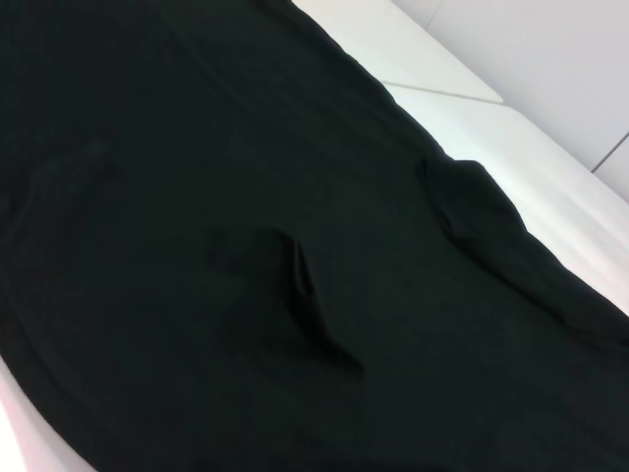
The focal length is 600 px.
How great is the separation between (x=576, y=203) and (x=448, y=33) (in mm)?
457

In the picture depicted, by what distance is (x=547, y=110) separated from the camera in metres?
0.974

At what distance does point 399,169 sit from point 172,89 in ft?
0.679

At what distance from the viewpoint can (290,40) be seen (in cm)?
62.7

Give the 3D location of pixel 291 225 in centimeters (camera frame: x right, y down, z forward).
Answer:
(-1.0, -0.9, 36.9)

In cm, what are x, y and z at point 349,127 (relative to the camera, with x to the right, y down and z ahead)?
(3.7, -10.1, 53.8)

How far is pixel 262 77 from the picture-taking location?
0.523 meters

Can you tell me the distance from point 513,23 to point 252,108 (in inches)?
27.65

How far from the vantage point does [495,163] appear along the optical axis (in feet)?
2.292

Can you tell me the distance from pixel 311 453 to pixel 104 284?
0.366 feet

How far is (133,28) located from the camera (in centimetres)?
46.1

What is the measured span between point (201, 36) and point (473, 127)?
39.3 centimetres

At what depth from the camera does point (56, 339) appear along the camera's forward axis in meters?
0.224

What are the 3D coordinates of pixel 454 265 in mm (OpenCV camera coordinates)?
(108, 19, 443)

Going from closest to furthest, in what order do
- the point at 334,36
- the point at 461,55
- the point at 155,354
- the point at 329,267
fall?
the point at 155,354 < the point at 329,267 < the point at 334,36 < the point at 461,55

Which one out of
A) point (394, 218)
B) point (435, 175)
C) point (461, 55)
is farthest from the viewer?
point (461, 55)

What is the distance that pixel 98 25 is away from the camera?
43.5cm

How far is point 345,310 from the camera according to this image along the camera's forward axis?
333 millimetres

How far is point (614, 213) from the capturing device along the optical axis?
80.4 centimetres

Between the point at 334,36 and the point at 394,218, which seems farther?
the point at 334,36

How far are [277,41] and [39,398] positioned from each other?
47.9 cm

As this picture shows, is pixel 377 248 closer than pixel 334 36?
Yes

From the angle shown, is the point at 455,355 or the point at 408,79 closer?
the point at 455,355
